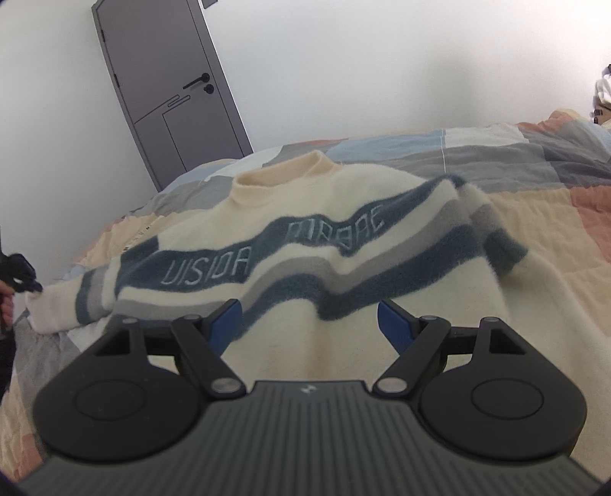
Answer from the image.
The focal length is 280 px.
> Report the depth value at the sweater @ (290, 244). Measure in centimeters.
The camera is 28.0 cm from the sweater @ (290, 244).
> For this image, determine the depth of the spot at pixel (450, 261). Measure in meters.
I'd say 0.191 m.
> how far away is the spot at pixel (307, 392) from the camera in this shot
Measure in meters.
Estimated at 0.055 m.
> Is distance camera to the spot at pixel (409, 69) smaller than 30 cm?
no
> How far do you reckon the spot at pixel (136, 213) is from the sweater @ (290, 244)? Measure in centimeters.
68.8 cm or so.
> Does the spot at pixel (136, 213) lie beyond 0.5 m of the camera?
yes
